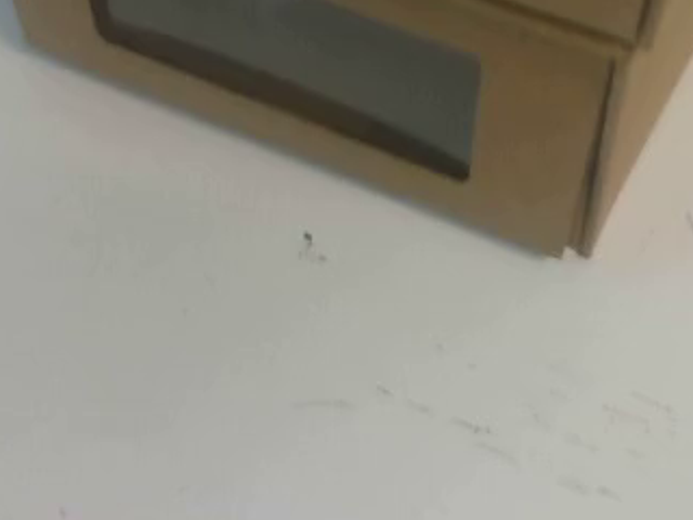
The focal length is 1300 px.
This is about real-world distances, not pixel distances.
line length the spot at <211, 469> to the spot at <81, 131>: 18.2 cm
distance from camera to the spot at <81, 131>: 61.1 cm
lens-to-spot at <211, 469> distance: 52.4 cm
range the spot at <518, 460> to the spot at <499, 321>: 6.2 cm
